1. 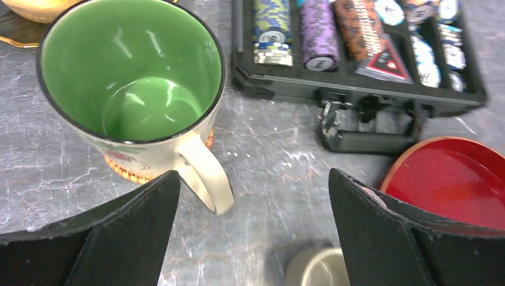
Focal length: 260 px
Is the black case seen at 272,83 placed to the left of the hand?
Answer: no
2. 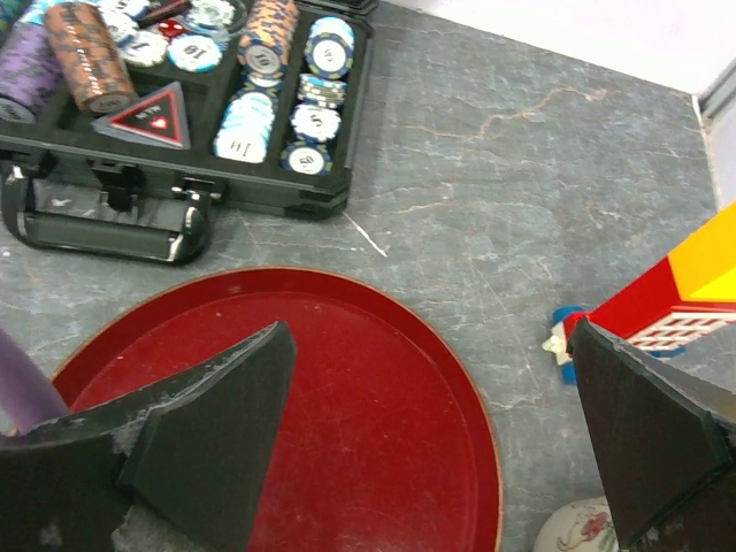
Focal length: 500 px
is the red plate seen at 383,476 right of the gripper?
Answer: no
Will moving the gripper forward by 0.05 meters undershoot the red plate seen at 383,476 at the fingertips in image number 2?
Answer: no
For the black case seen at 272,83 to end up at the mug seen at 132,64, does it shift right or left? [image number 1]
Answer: left
